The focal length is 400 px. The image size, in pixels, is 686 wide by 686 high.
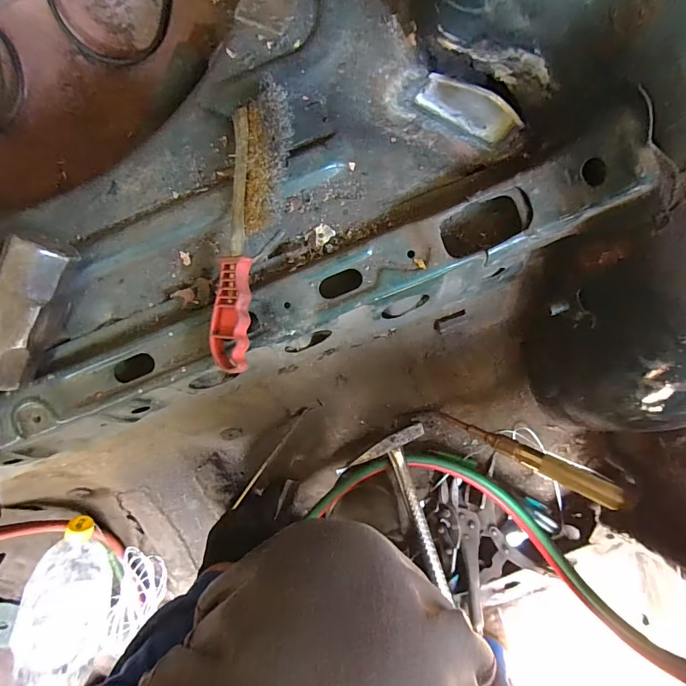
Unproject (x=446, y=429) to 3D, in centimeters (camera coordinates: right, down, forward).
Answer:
(15.7, 13.2, 60.8)

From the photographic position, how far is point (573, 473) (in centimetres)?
50.2

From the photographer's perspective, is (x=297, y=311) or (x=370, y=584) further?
(x=297, y=311)

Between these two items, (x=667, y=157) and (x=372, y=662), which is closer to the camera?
(x=372, y=662)

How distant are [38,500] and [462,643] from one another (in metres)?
0.555

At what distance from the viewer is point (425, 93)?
342 millimetres

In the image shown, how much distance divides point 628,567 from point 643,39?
0.807 m

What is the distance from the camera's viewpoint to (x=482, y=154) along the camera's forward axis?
1.138 ft

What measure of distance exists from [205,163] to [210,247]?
0.238 ft

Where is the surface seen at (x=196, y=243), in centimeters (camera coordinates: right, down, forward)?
(-12.9, -8.7, 35.3)

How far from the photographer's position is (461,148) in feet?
1.133

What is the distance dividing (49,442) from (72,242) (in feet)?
0.674

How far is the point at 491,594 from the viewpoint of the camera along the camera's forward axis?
61.5cm

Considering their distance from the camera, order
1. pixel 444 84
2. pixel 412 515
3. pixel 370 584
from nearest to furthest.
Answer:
pixel 370 584 → pixel 444 84 → pixel 412 515

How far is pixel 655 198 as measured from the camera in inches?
10.07

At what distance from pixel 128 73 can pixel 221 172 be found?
26.8 cm

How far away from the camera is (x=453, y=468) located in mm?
616

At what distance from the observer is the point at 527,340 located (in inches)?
19.59

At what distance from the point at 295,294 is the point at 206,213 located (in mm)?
103

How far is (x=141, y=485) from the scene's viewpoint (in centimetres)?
52.0

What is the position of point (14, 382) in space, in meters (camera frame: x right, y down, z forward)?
(-0.273, 0.033, 0.332)

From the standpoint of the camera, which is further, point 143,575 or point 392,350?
point 143,575

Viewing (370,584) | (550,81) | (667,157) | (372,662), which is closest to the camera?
(372,662)
